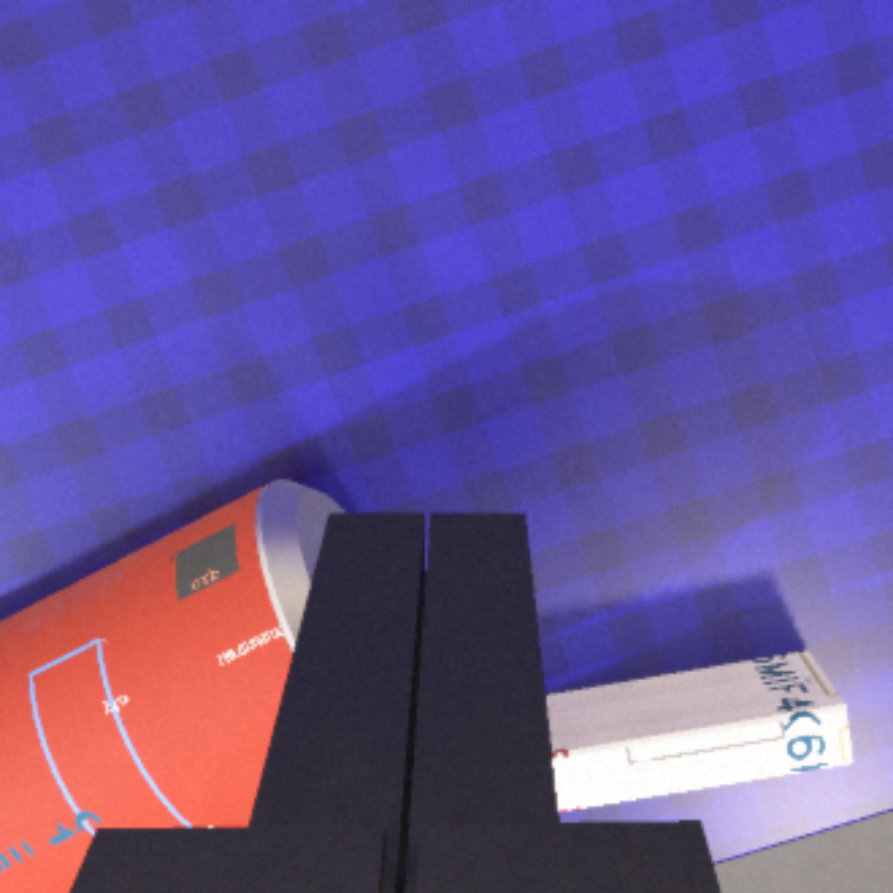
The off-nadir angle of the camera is 12°.
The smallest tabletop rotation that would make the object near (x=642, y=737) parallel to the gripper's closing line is 11°.
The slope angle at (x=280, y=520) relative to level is 72°.
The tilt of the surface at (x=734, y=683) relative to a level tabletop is 90°.
